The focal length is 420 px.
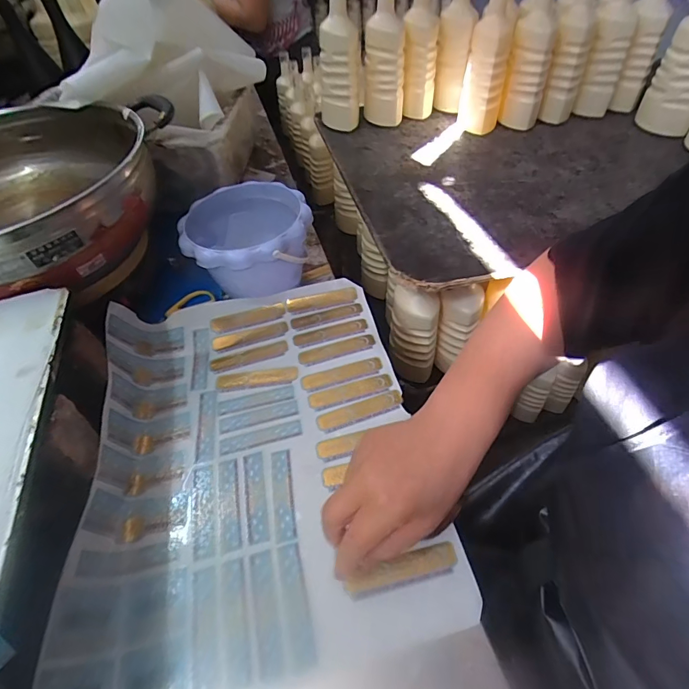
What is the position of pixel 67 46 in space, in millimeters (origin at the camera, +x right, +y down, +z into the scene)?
(-579, -625, 855)

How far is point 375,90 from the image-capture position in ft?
2.624

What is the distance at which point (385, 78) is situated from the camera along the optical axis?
77.5cm

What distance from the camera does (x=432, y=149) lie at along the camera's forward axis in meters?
0.790

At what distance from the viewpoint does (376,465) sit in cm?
31.4

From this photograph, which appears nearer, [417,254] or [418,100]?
[417,254]

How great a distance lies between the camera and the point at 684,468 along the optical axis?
197 mm

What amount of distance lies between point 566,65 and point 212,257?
791 mm

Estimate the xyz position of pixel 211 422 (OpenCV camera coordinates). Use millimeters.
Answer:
(-141, 82, 454)

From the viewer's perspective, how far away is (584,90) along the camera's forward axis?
808 mm

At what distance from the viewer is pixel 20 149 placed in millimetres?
533

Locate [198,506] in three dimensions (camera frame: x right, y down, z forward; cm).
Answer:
(-13.4, 14.9, 39.9)

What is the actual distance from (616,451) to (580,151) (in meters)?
0.706

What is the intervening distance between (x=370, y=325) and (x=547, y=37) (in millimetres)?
681

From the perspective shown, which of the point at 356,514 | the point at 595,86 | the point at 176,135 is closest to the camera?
the point at 356,514

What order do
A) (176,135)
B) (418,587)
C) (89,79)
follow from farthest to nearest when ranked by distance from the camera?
1. (176,135)
2. (89,79)
3. (418,587)

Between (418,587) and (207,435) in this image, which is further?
(207,435)

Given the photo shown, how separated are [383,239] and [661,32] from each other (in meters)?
0.735

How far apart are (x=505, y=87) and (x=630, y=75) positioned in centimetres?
27.3

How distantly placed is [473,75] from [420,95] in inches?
5.47

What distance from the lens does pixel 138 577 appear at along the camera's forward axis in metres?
0.365

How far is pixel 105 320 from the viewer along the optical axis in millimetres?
480

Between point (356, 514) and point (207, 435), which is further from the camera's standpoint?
point (207, 435)
